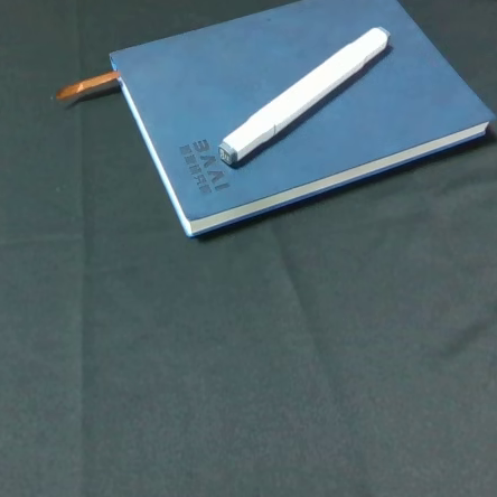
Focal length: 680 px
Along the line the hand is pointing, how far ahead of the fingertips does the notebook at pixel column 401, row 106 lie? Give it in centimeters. 32.5
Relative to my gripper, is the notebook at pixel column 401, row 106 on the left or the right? right
